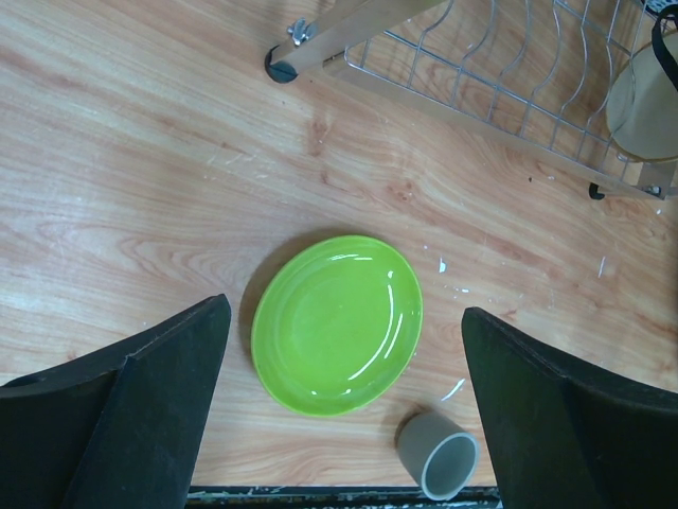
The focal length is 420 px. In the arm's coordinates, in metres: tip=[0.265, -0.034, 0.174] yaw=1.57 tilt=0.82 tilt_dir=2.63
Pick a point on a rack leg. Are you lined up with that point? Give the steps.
Rack leg: pixel (352, 21)
Going straight down, the gripper lands at: (239, 245)
Gap right in the image ≈ 0.029 m
Gap up in the image ≈ 0.118 m
Image right, in the arm's axes = (cos(yaw), sin(yaw)) = (cos(1.57), sin(1.57)) = (0.001, 1.000)
Image up, in the arm's axes = (-sin(yaw), cos(yaw)) = (-1.000, 0.001)
Move = gap right × image right + gap up × image up = 0.029 × (0.001, 1.000) + 0.118 × (-1.000, 0.001) = (-0.118, 0.029) m
Target = tip + move = (0.265, -0.034) + (-0.118, 0.029) = (0.147, -0.005) m
Distance to move = √((-0.118)² + 0.029²) = 0.122 m
Lined up (within 0.02 m)? 0.122 ≥ 0.02, so no
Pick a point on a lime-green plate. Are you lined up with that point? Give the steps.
Lime-green plate: pixel (337, 328)
Going straight down, the gripper lands at: (239, 245)
Gap right in the image ≈ 0.077 m
Gap up in the image ≈ -0.072 m
Image right, in the arm's axes = (cos(yaw), sin(yaw)) = (cos(1.57), sin(1.57)) = (0.001, 1.000)
Image up, in the arm's axes = (-sin(yaw), cos(yaw)) = (-1.000, 0.001)
Move = gap right × image right + gap up × image up = 0.077 × (0.001, 1.000) + (-0.072) × (-1.000, 0.001) = (0.072, 0.077) m
Target = tip + move = (0.265, -0.034) + (0.072, 0.077) = (0.337, 0.043) m
Distance to move = √(0.072² + 0.077²) = 0.105 m
Lined up (within 0.02 m)? 0.105 ≥ 0.02, so no
